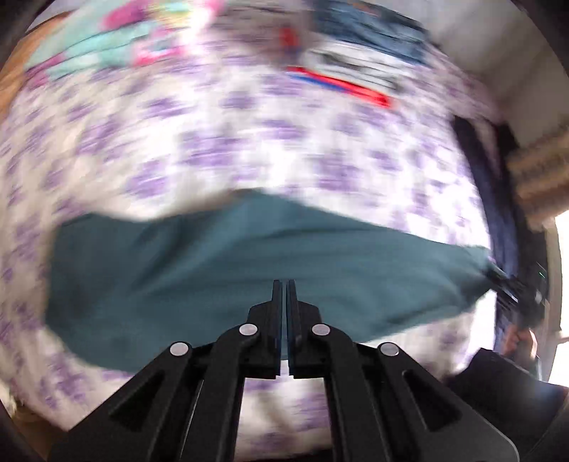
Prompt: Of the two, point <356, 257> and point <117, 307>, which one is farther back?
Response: Looks like point <356, 257>.

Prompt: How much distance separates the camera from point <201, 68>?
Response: I'd estimate 0.25 m.

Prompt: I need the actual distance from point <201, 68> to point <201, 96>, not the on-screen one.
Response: Looks like 0.07 m.

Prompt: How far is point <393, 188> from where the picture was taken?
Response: That's 0.29 m.

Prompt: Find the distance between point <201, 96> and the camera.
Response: Point <201, 96> sits about 0.24 m away.

